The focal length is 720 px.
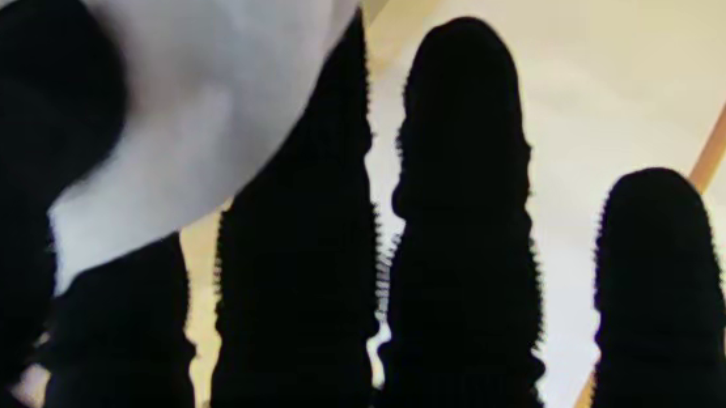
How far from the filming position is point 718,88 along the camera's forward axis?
0.471 m

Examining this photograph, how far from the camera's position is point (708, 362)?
0.393 ft

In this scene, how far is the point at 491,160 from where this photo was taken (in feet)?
0.381

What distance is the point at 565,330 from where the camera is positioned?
48.3cm

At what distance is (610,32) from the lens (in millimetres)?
506

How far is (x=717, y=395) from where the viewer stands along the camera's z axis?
11.8cm
